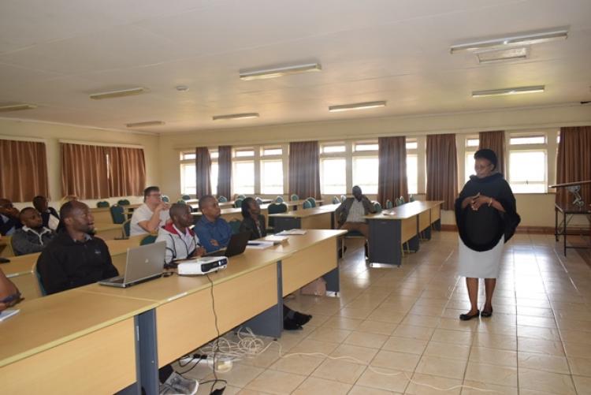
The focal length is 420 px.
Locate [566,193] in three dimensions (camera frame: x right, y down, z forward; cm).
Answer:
(586, -9, 916)

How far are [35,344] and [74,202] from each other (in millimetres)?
1320

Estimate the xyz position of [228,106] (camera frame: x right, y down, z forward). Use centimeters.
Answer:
(-132, -180, 841)

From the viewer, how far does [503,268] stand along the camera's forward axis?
6012mm

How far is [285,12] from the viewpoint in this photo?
3.71m

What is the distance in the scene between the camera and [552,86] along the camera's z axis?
712cm

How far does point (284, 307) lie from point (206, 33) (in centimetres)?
277

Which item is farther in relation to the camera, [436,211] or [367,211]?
[436,211]

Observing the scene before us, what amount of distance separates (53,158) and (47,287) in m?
8.98

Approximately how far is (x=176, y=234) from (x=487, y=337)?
2.70 metres

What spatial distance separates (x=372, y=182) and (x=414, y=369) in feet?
27.9

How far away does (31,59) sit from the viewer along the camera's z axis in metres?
4.91

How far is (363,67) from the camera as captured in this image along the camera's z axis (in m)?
5.65

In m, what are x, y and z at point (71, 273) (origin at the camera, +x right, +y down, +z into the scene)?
(-1.43, 0.48, 2.70)

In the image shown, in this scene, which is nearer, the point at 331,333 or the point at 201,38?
the point at 331,333

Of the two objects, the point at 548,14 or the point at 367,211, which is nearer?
the point at 548,14

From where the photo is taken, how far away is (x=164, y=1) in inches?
134

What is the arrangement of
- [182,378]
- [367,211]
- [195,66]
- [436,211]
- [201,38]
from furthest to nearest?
[436,211] → [367,211] → [195,66] → [201,38] → [182,378]

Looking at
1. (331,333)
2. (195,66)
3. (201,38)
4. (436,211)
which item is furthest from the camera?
(436,211)

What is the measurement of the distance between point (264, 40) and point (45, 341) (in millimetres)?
3623

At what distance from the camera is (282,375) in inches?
115

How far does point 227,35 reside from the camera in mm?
4254

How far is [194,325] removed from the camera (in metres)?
2.55
